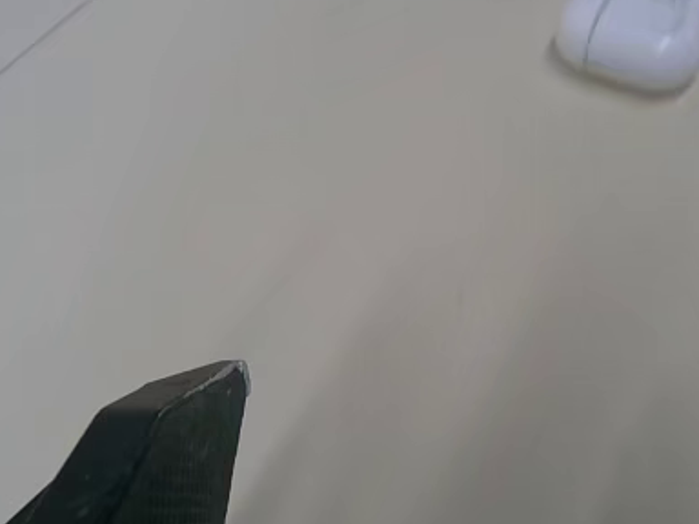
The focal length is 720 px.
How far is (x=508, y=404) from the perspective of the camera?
0.489 feet

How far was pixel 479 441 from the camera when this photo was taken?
5.72 inches

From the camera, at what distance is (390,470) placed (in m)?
0.144

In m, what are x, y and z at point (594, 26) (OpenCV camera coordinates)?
(0.071, -0.069, 0.204)

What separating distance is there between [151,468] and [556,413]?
0.099 meters

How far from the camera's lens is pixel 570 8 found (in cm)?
21.2

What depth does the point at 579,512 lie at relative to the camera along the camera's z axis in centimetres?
13.0

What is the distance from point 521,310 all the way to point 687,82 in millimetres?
88

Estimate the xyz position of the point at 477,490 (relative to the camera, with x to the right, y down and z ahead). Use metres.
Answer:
(0.026, 0.046, 0.138)

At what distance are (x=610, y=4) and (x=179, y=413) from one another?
184 millimetres

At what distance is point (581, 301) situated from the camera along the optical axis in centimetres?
16.1

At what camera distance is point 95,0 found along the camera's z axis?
0.910 ft

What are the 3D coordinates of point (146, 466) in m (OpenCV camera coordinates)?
(-0.019, 0.020, 0.069)

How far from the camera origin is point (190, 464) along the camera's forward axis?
8.0cm

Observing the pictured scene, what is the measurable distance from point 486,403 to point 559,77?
0.341 ft

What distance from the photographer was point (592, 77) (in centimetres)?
20.1
